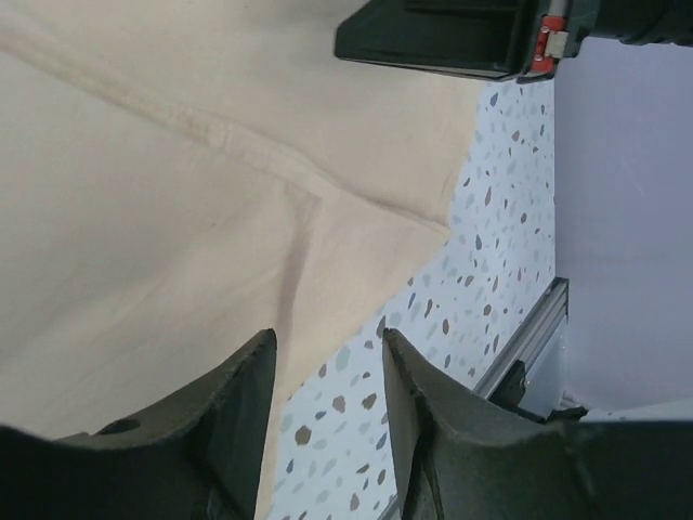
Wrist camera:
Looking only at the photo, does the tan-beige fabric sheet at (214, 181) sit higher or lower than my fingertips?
higher
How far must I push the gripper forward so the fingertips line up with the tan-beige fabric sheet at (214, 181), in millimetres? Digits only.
107
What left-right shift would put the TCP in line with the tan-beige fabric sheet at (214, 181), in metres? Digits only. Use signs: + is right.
-0.067
